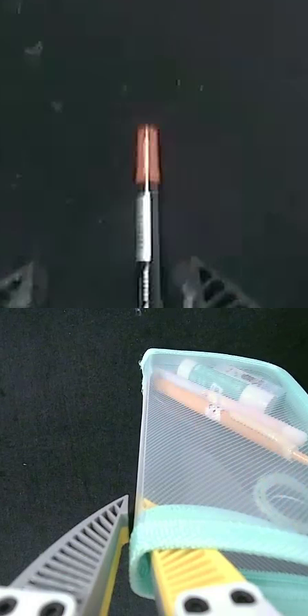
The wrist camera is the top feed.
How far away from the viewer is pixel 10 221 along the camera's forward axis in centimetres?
25.2

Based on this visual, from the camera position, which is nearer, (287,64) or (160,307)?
(160,307)

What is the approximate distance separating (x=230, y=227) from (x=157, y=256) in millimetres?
39

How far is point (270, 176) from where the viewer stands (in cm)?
29.7

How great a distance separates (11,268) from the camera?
9.62 inches

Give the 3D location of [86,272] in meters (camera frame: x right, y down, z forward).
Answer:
(-0.028, 0.049, 0.252)

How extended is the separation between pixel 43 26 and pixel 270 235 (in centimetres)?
14.3

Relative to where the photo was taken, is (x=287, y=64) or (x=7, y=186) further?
(x=287, y=64)

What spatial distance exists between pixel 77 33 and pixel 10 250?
0.368 ft

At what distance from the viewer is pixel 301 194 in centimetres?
29.8

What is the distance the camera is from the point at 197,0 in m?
0.329

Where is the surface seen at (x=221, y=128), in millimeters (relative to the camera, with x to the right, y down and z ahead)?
(32, -12, 301)

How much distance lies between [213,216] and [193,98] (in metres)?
0.060

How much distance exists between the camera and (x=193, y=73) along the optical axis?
0.310 meters

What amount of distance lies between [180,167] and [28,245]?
0.261 ft

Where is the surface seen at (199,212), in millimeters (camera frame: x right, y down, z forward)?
(21, 26, 279)

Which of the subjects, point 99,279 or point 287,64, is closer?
point 99,279

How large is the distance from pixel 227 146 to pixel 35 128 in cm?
9.1

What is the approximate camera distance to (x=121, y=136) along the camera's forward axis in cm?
28.4

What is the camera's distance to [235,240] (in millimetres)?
278

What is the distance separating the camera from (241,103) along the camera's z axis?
0.310 metres
